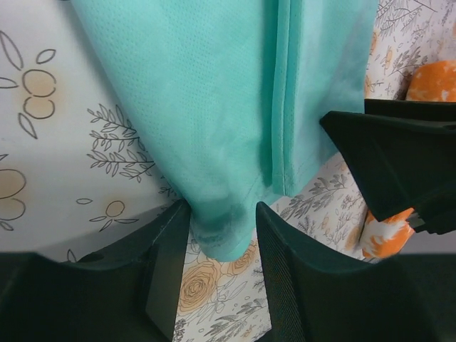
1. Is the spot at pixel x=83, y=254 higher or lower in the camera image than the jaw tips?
lower
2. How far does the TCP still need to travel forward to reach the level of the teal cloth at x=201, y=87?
roughly 3.0 cm
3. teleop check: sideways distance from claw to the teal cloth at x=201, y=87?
left by 0.8 cm
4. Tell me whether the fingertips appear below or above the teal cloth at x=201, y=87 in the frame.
below
